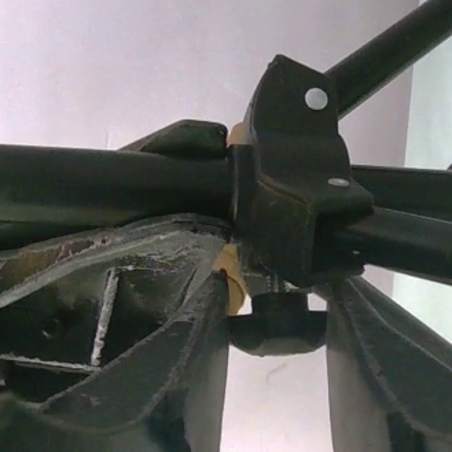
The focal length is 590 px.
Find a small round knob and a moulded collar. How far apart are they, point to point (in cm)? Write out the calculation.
Small round knob: at (275, 331), depth ≈ 14.3 cm
Moulded collar: at (296, 169), depth ≈ 13.7 cm
Gap in the image plane ≈ 3.9 cm
Depth gap = 14.3 - 13.7 = 0.6 cm
Total distance = √(gap in the image plane² + depth gap²) = √(3.9² + 0.6²) = 3.9 cm
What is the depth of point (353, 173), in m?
0.159
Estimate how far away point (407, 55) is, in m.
0.176
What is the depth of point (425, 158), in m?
0.625
